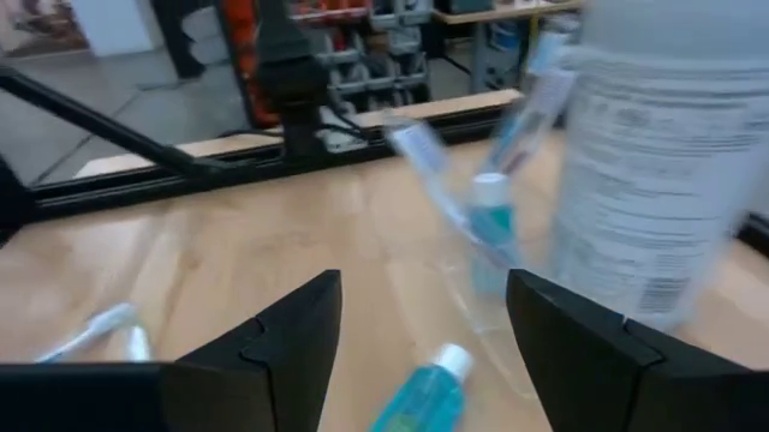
The TCP must translate sideways to align with the white cap at pixel [452, 358], by 3.1 centimetres right.
The end effector points straight at the small teal bottle at pixel [425, 407] after shifting 1.2 centimetres right and 12.5 centimetres down.
Looking down the gripper's axis, the fingertips are behind the small teal bottle at pixel [425, 407] by 7.5 centimetres.
Moving straight along its axis, the tool tip reaches the level of the white cap at pixel [452, 358] after 10.5 centimetres.
The gripper's vertical error to the white cap at pixel [452, 358], expressed in its own frame, is 11.5 centimetres down.
